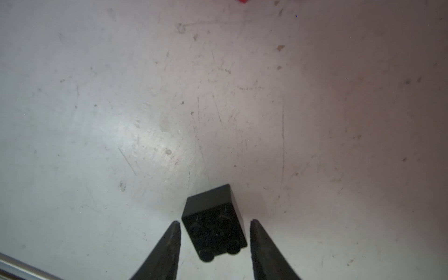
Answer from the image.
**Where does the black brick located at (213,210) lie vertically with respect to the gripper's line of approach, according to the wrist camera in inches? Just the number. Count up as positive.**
0.5

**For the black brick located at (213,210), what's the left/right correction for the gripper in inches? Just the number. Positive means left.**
0.1

